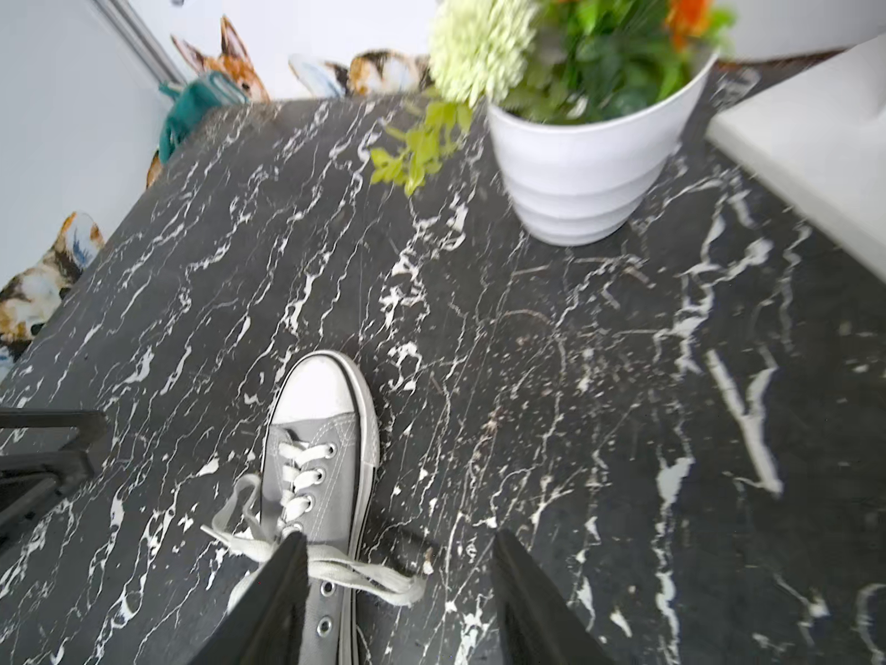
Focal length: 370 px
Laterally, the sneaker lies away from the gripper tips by 6.3 centimeters to the left.
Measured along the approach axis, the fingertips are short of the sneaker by 11.0 centimeters.
